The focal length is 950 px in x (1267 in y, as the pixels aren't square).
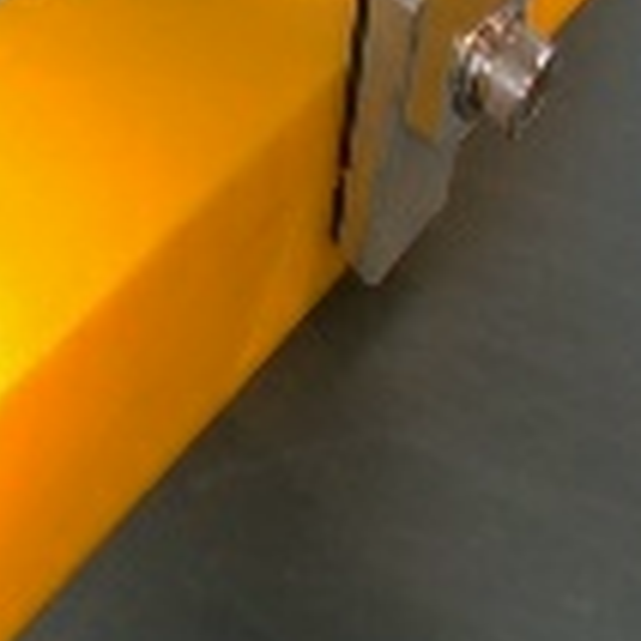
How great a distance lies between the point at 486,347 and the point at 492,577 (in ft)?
0.095

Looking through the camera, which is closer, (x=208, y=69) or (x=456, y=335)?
(x=208, y=69)

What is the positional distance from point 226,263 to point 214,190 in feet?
0.037

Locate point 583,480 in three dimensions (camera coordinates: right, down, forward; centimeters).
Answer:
(3.6, 1.7, 13.7)

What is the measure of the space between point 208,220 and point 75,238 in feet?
0.051

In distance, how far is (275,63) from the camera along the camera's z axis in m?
0.116

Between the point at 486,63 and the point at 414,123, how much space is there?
0.011m

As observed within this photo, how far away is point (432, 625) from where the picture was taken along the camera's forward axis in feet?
0.405

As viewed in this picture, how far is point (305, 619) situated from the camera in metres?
0.122

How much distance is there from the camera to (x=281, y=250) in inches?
4.98

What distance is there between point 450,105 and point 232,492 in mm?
48

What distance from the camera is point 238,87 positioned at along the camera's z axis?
0.371 ft

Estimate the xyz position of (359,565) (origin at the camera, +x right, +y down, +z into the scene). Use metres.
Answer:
(0.005, 0.024, 0.126)

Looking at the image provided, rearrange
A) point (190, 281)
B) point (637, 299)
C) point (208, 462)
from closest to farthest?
point (190, 281) < point (208, 462) < point (637, 299)

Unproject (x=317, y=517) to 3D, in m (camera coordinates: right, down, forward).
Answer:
(-0.001, 0.020, 0.129)

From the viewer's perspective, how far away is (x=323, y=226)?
134 millimetres

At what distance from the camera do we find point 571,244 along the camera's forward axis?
0.518 ft

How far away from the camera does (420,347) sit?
0.145 m

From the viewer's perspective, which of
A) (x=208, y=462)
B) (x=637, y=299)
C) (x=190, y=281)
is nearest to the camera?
(x=190, y=281)

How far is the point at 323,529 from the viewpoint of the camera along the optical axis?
128 mm

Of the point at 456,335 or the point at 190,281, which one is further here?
the point at 456,335

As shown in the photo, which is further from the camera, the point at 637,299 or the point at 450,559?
the point at 637,299
